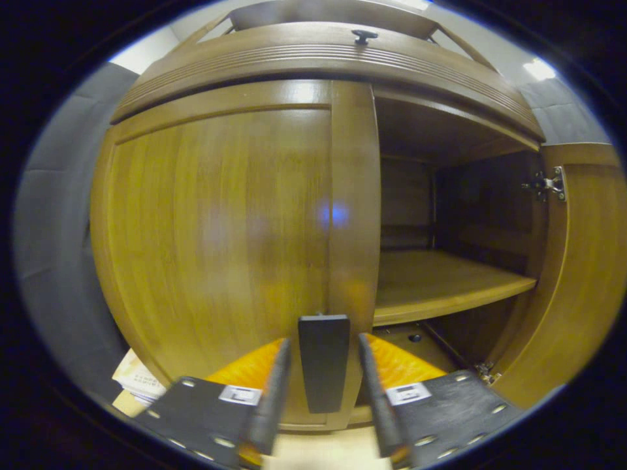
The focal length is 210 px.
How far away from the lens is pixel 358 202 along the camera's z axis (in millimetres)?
150

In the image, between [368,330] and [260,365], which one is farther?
[368,330]

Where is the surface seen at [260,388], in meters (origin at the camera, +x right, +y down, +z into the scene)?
(-0.027, 0.083, 0.072)

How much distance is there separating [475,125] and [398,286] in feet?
0.82

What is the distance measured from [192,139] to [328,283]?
17.7 cm

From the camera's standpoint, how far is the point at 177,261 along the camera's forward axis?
5.86 inches

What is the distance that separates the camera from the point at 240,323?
6.26 inches

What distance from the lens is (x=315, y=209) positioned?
5.93 inches

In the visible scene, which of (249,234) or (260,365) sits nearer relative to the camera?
(260,365)

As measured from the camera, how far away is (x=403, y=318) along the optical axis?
16.0 centimetres

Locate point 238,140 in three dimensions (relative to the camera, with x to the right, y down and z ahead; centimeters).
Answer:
(-5.9, -8.4, 14.1)

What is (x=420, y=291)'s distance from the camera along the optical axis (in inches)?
7.95

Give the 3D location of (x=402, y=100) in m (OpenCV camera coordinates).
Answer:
(0.084, -0.148, 0.148)

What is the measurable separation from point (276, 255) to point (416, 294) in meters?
0.15

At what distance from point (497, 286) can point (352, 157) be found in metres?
0.24

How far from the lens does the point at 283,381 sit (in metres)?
0.09

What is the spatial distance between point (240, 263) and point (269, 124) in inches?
4.96

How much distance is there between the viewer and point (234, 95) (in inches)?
5.25

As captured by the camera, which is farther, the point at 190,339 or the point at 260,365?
the point at 190,339

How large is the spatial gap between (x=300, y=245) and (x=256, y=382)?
10.9cm

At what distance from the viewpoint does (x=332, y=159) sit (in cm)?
14.6
